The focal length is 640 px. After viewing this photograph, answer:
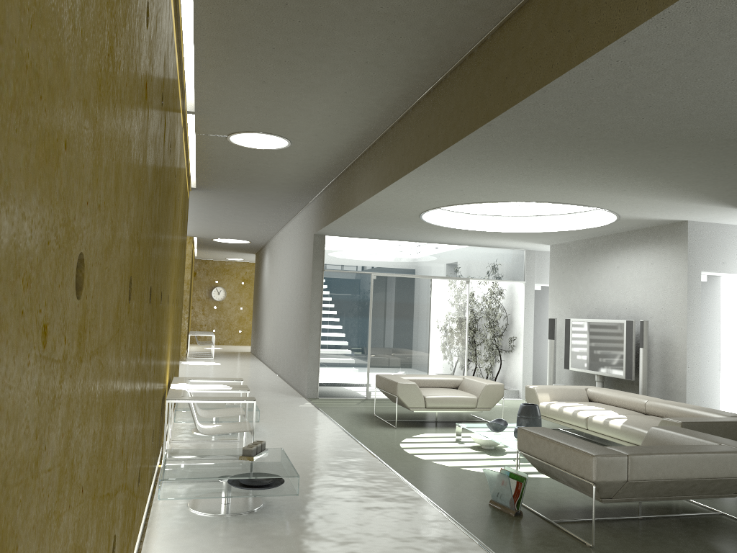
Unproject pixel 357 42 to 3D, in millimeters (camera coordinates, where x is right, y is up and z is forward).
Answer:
(-78, 1643, 4477)

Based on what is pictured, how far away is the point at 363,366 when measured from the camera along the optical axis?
1070 centimetres

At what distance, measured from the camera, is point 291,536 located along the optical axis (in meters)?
3.97

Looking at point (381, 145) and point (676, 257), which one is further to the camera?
point (676, 257)

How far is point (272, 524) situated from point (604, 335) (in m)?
6.14

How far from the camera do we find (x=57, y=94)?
1016 millimetres

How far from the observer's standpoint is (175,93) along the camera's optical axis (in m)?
4.45

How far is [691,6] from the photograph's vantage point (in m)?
2.60

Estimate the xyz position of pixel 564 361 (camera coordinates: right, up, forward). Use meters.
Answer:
(3.00, -1.30, 9.76)

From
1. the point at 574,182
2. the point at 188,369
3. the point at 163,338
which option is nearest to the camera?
the point at 163,338

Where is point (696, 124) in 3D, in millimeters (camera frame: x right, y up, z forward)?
(2100, 975, 4089)

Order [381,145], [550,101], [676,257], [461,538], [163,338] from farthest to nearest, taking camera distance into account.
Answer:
1. [676,257]
2. [381,145]
3. [163,338]
4. [461,538]
5. [550,101]

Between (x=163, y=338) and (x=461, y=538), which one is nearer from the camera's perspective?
(x=461, y=538)

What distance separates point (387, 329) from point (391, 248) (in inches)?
54.7

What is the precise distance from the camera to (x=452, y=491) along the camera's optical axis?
517cm

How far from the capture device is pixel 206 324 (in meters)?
24.7

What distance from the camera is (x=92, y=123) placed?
52.7 inches

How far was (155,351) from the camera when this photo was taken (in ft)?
12.6

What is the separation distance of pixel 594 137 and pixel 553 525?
8.89 feet

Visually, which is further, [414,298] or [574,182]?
[414,298]

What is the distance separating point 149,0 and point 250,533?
3100 mm

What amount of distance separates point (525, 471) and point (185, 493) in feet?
10.6

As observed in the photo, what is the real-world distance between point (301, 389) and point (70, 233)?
10.0m
